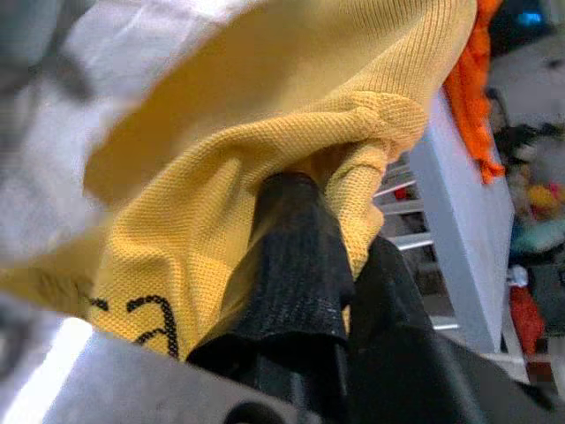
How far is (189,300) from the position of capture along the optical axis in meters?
0.089

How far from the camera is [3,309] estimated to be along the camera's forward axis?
1.50 inches

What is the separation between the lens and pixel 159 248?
0.092 m

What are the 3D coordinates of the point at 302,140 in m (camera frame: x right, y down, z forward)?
(0.005, -0.016, 0.082)

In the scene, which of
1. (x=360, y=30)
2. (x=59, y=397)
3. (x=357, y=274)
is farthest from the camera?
(x=360, y=30)

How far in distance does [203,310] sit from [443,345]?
0.054m

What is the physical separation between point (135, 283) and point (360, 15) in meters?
0.095

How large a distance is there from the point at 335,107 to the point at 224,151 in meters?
0.030

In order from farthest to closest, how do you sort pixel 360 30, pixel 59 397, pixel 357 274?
pixel 360 30
pixel 357 274
pixel 59 397

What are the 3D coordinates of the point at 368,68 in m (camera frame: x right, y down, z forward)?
(0.022, -0.035, 0.088)

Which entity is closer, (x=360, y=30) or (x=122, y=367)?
(x=122, y=367)

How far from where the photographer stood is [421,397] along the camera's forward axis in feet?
0.175

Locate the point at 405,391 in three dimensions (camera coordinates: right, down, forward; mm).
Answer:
(20, 29, 55)

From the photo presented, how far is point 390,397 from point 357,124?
5.6 centimetres

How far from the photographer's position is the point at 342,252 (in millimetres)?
64

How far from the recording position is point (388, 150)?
8.6cm

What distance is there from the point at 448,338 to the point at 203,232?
0.064 meters

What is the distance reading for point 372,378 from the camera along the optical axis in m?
0.060

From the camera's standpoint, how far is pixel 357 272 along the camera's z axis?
0.239 ft

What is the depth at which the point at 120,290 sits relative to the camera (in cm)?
8.5

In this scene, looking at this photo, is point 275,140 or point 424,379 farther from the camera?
point 275,140

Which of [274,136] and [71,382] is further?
[274,136]

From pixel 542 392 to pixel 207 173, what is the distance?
0.086 m
